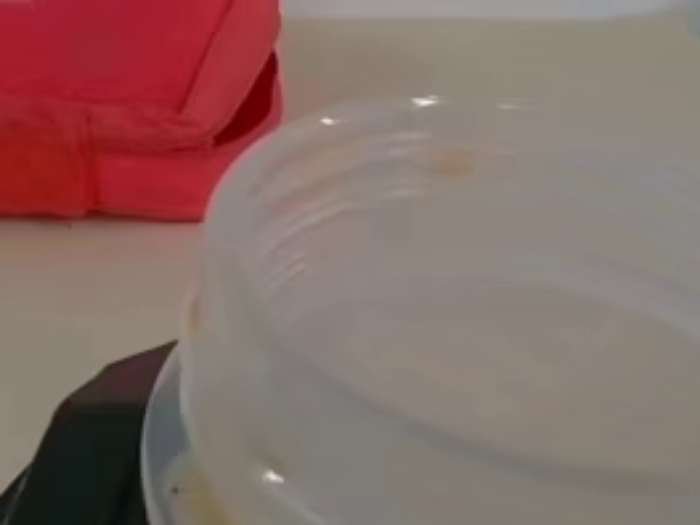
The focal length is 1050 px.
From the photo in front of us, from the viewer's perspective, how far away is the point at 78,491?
6.6cm

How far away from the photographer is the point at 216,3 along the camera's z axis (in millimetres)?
500

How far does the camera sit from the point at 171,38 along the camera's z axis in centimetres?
47.0

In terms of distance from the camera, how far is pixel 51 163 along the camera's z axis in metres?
0.434

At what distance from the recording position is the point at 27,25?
46.9 centimetres

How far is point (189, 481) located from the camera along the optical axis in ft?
0.217

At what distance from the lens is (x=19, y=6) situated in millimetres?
482

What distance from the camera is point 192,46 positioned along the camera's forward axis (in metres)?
0.466
